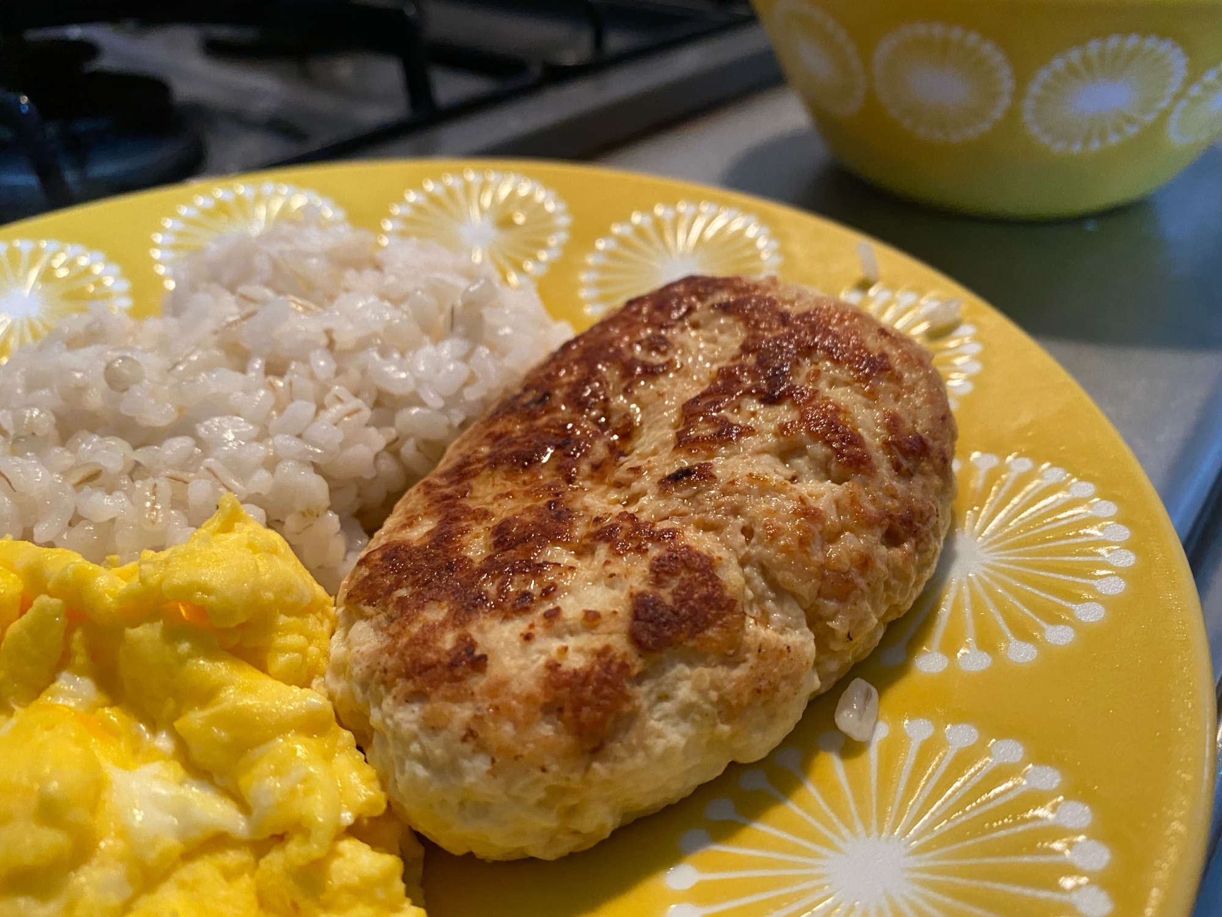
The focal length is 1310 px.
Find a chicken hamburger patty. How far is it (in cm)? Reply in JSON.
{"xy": [645, 565], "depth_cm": 18.3}
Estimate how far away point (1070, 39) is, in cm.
26.6
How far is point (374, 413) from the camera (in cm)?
24.0
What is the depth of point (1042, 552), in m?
0.209
